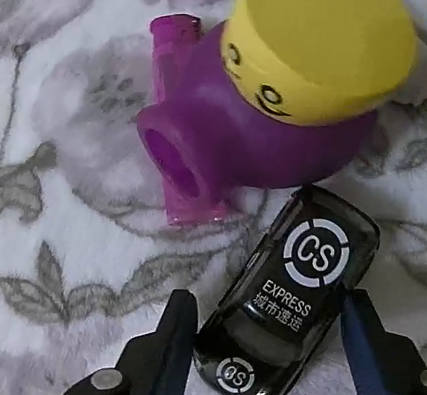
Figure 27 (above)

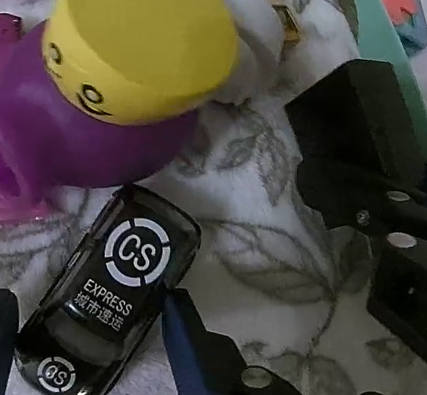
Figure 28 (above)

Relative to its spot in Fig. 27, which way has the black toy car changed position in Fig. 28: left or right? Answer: Left
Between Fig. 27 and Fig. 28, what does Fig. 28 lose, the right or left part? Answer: Left
